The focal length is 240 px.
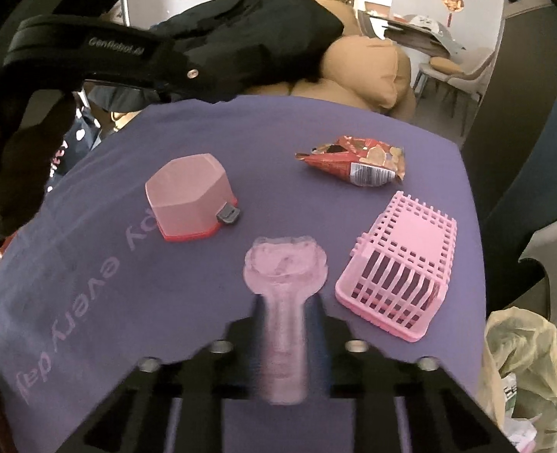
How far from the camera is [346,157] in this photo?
6.97 inches

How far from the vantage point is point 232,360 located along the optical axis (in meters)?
0.071

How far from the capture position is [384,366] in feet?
0.201

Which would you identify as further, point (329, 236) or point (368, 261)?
point (329, 236)

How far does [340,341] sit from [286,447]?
64 millimetres

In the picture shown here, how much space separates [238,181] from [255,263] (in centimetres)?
8.9

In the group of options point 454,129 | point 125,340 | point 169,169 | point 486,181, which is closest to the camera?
point 125,340

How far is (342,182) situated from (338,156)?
0.081 ft

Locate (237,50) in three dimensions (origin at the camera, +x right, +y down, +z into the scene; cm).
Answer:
(-7.8, -32.5, 34.7)

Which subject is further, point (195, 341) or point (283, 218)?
point (283, 218)

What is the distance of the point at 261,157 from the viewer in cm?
22.5

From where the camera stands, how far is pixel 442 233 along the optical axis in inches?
4.42

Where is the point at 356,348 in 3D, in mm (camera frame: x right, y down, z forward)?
(27, 42, 72)

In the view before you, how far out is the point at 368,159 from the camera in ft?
0.578

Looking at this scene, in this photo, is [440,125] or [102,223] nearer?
[102,223]

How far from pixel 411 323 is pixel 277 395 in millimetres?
76

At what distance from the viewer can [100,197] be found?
208mm

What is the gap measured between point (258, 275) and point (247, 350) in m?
0.064

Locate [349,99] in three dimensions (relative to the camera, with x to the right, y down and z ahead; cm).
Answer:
(13.2, -24.5, 39.4)

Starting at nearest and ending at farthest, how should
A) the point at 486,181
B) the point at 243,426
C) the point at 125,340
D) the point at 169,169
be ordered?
the point at 243,426 → the point at 125,340 → the point at 169,169 → the point at 486,181

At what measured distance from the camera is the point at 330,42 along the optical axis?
455mm

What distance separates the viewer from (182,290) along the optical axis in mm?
136

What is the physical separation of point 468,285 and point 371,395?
0.132 metres
